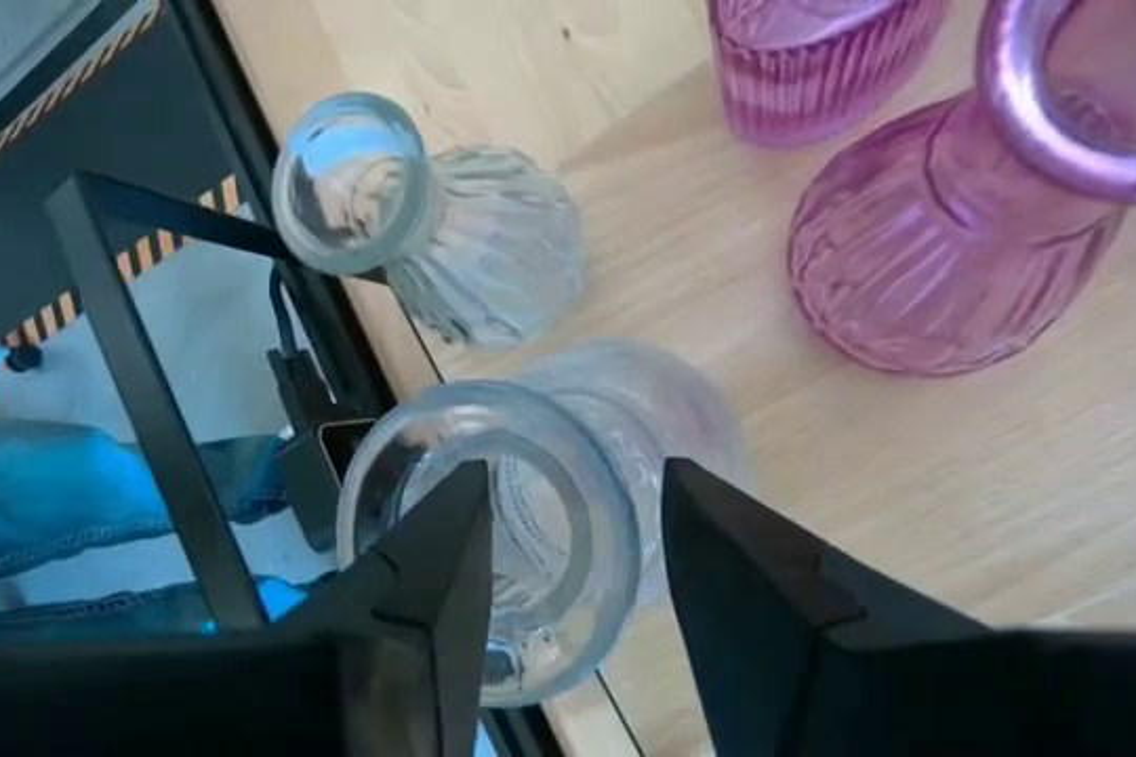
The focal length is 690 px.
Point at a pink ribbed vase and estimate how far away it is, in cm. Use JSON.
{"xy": [813, 55], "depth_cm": 15.4}
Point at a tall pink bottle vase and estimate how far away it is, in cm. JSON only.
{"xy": [945, 244], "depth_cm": 12.0}
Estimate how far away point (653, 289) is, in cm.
23.0
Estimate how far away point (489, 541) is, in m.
0.08
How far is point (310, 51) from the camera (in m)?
0.34
